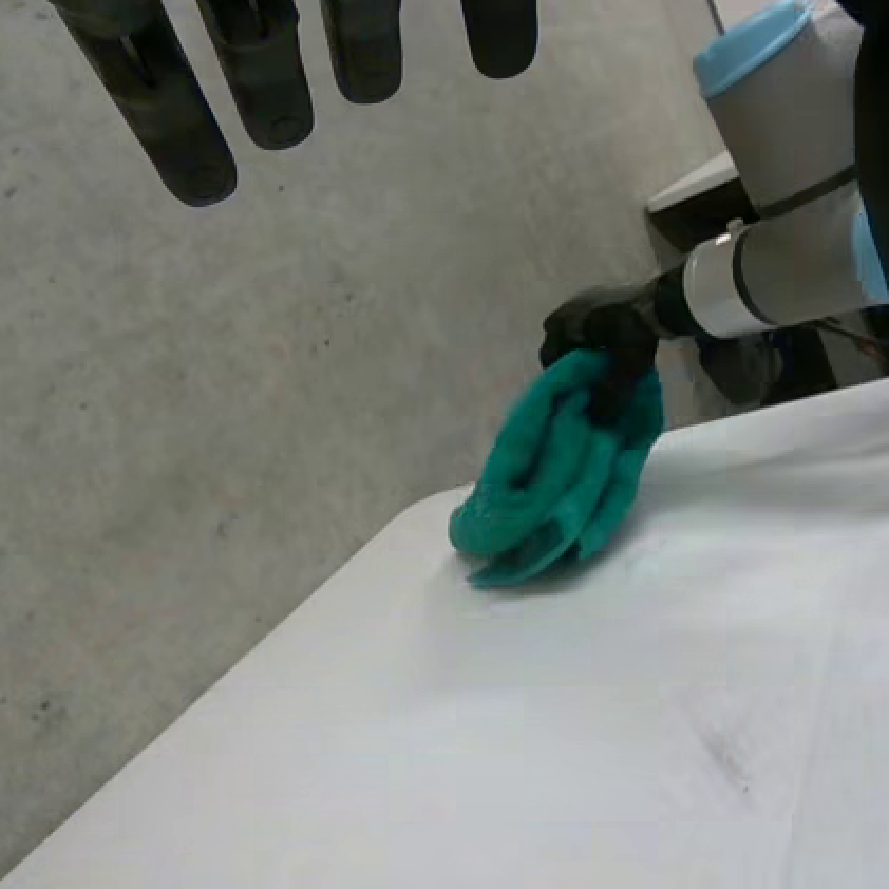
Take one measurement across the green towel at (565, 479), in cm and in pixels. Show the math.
Actual span ~ 10.6 cm
Endpoints: (497, 441), (624, 512)
Span in pixels = sqrt((624 - 497)**2 + (512 - 441)**2) = 145 px
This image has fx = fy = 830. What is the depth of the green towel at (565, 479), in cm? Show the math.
Distance from the camera = focal length * actual span / span in pixels = 830 * 10.6 / 145 = 60.7 cm
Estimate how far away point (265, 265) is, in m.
0.883
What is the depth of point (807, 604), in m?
0.441
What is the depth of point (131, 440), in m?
0.716
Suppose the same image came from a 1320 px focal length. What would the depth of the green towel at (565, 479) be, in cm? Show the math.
Distance from the camera = focal length * actual span / span in pixels = 1320 * 10.6 / 145 = 96.5 cm
